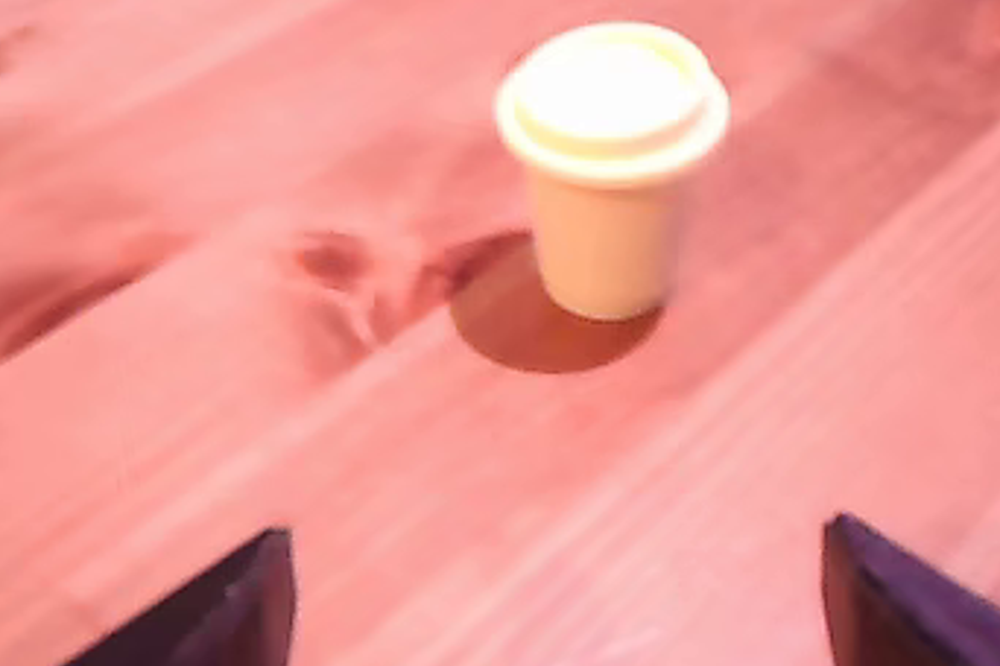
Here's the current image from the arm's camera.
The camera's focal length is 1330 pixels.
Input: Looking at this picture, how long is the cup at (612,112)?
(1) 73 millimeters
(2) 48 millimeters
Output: (2)
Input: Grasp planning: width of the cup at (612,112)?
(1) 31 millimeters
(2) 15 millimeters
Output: (1)
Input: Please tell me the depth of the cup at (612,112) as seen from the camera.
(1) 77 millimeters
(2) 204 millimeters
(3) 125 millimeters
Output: (2)
